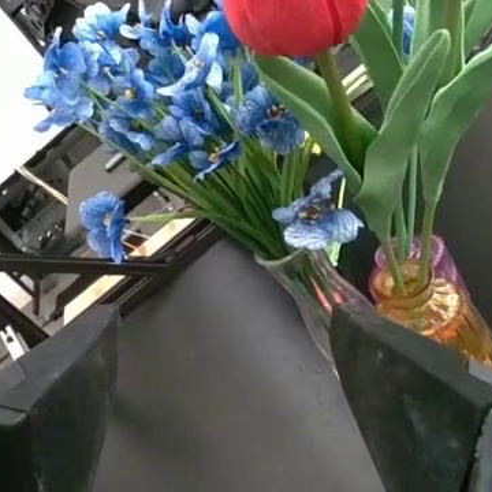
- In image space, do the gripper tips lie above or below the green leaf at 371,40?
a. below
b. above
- a. below
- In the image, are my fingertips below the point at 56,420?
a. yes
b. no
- b. no
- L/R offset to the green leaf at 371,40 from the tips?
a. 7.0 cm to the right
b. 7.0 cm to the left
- a. 7.0 cm to the right
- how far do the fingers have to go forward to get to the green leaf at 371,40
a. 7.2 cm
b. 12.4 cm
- b. 12.4 cm
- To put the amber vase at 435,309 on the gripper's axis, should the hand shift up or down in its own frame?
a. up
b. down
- b. down
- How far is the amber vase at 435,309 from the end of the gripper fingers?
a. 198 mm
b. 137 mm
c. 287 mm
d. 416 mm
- a. 198 mm
